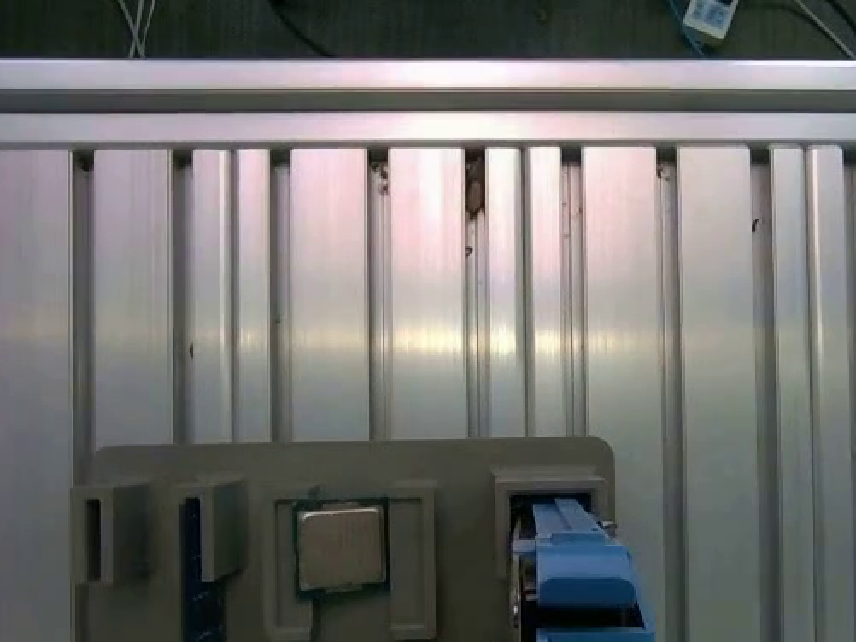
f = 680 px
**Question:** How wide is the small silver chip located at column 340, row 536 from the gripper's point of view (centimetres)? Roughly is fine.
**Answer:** 3cm

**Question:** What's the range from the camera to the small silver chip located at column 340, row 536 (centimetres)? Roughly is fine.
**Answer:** 26cm

